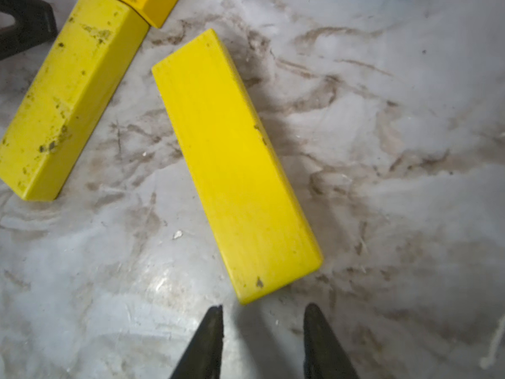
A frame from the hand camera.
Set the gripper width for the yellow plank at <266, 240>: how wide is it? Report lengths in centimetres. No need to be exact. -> 3cm.
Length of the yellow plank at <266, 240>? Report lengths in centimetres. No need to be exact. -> 9cm.
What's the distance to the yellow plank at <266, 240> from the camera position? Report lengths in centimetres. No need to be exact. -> 9cm.
